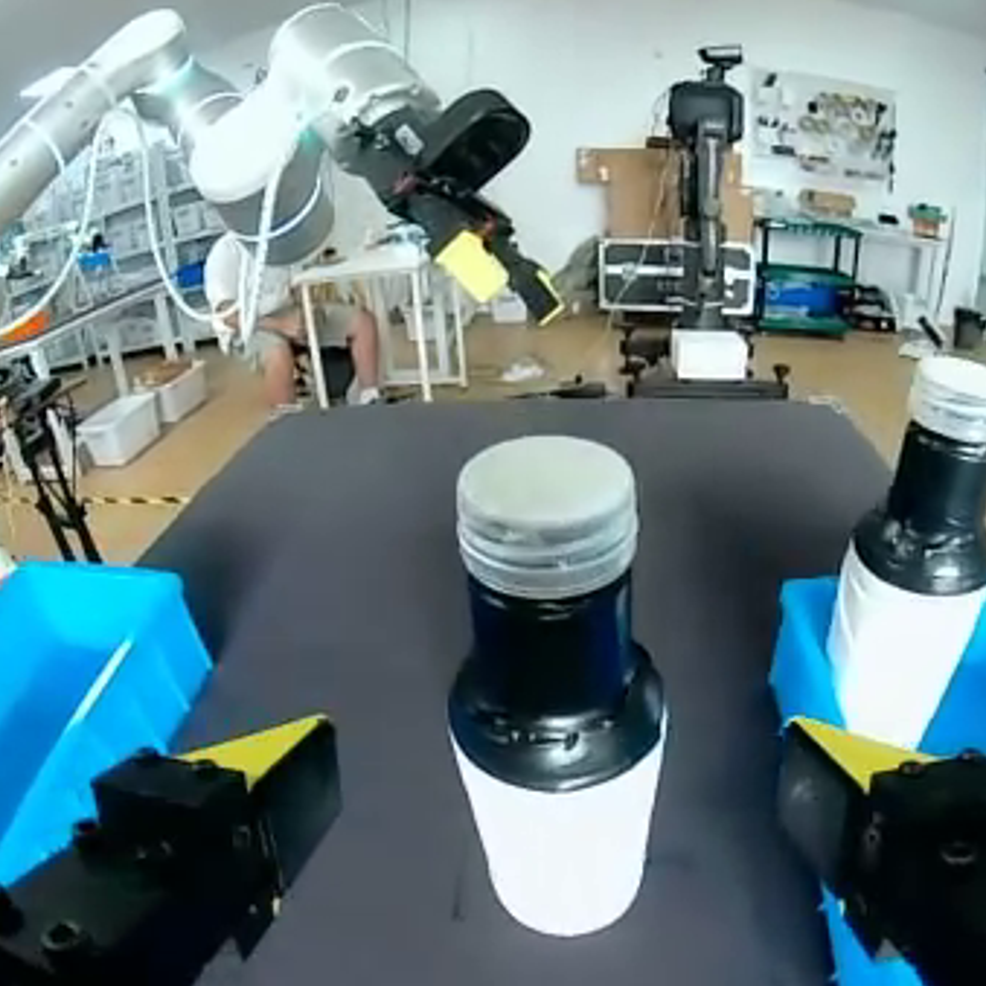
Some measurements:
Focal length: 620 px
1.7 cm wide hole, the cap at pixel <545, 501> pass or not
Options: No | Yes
No
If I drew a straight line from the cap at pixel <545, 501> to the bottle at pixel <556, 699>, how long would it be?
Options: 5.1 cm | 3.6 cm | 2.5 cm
5.1 cm
